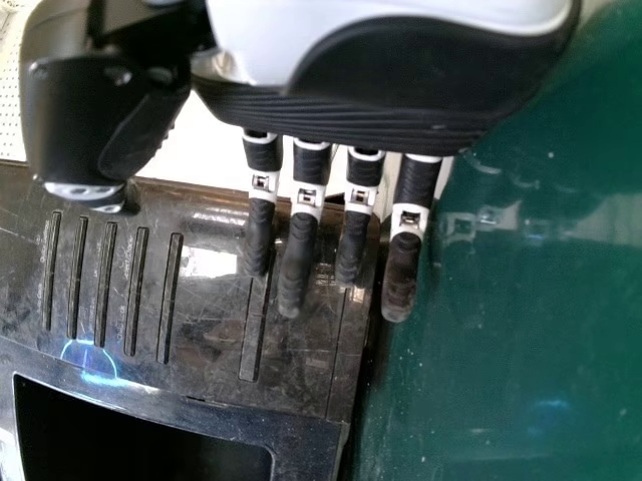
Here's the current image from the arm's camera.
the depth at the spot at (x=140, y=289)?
Somewhere near 8.5 cm.
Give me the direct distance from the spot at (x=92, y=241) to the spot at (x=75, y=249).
I get 0.6 cm.
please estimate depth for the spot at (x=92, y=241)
Roughly 8.4 cm.
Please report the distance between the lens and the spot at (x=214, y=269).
Looks like 8.8 cm.
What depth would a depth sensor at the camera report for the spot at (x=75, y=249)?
Around 8.3 cm.
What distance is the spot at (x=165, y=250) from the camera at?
Estimated at 8.6 cm.
